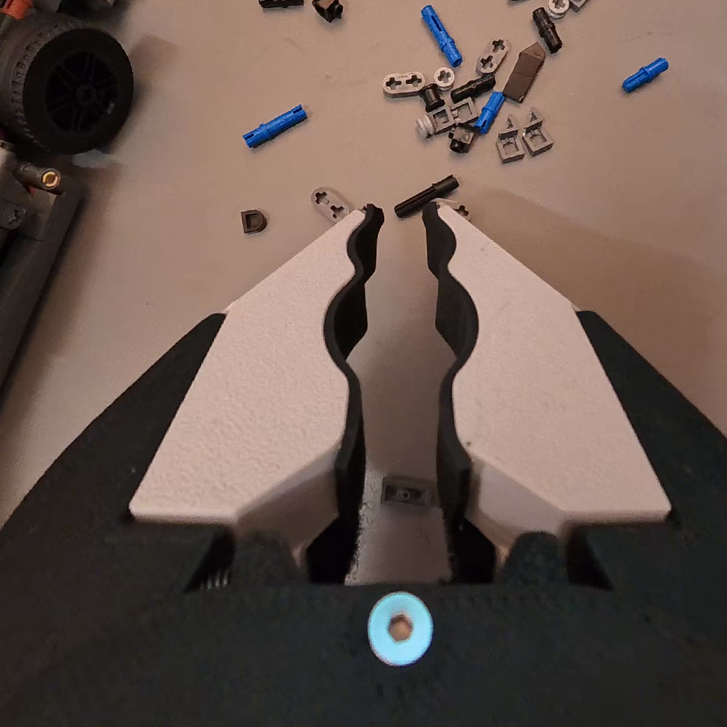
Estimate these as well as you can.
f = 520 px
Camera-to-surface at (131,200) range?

Looks like 18.7 cm.

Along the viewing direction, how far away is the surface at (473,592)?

Approximately 5.7 cm.

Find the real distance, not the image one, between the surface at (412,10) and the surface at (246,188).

Close to 9.0 cm.

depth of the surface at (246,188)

The surface at (246,188) sits about 18.3 cm away.

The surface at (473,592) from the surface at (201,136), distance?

17.9 cm

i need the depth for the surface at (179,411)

Somewhere near 8.1 cm.

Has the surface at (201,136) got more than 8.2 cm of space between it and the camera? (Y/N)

Y

